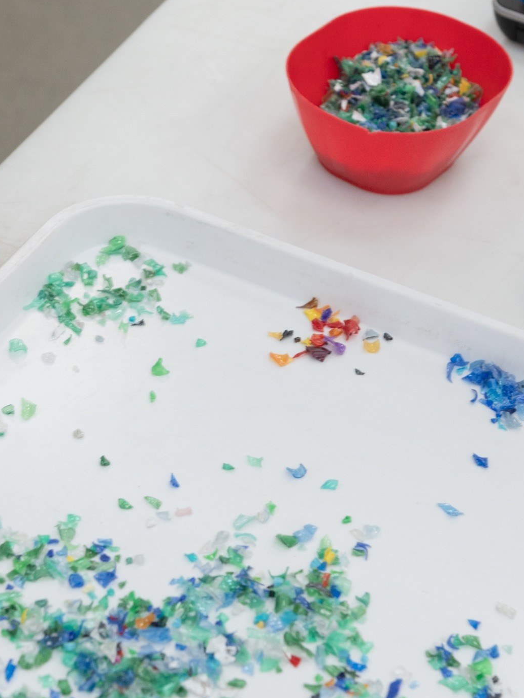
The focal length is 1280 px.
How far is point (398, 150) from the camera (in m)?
0.93
